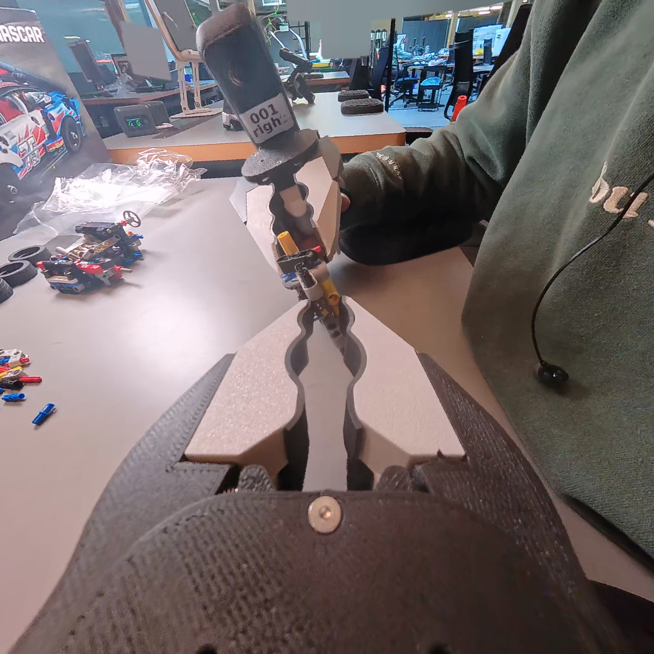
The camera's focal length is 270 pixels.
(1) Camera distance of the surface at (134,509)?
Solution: approximately 0.054 m
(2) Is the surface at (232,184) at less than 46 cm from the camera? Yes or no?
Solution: no
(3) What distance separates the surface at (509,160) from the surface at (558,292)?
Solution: approximately 0.182 m
